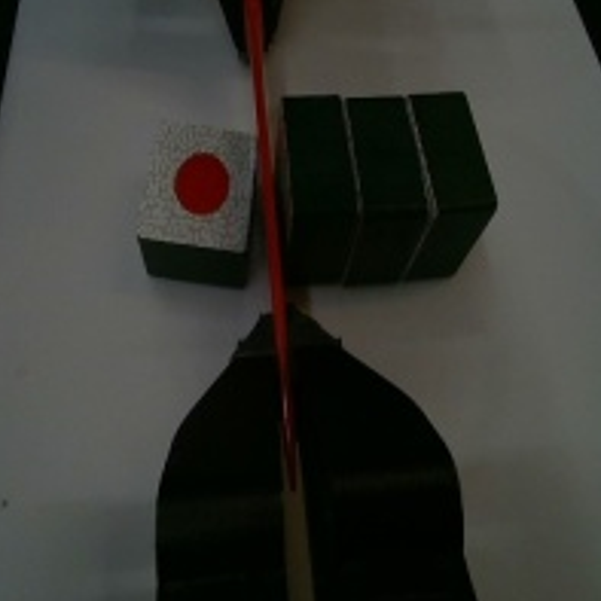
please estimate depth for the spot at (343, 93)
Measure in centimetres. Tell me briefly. About 21.0 cm from the camera.
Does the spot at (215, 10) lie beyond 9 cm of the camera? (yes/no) Yes
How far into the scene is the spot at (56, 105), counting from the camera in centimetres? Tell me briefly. Approximately 19.0 cm.
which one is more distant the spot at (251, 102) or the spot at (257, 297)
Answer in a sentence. The more distant is the spot at (251, 102).
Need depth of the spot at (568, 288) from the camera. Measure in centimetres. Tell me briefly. Somewhere near 19.4 cm.
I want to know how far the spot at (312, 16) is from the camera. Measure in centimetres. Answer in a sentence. The depth is 22.2 cm.
